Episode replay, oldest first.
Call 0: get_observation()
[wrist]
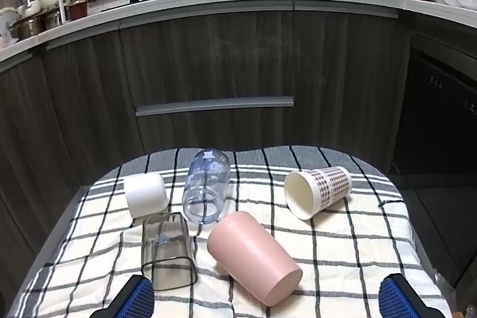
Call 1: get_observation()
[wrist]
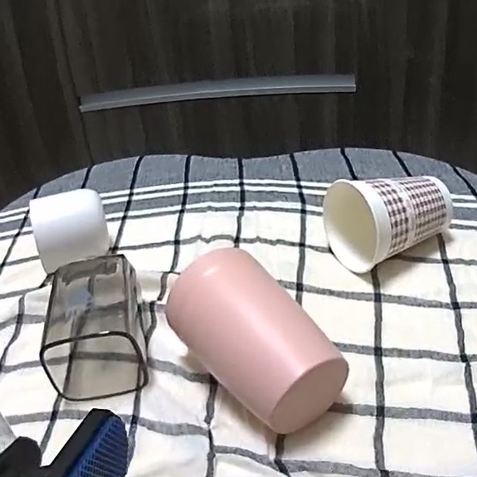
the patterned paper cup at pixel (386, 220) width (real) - 0.06 m
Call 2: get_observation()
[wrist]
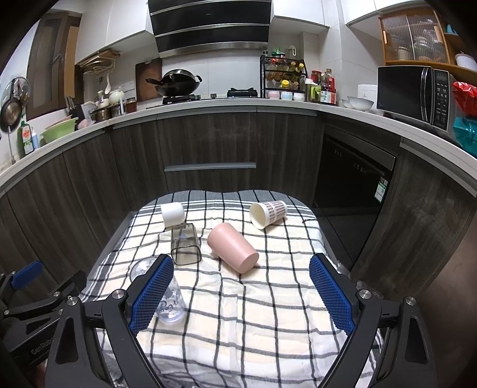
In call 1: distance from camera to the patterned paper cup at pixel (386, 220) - 0.38 m
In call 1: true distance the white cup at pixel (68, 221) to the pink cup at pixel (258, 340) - 0.23 m
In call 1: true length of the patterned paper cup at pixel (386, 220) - 0.11 m
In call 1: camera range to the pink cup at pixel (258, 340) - 0.28 m
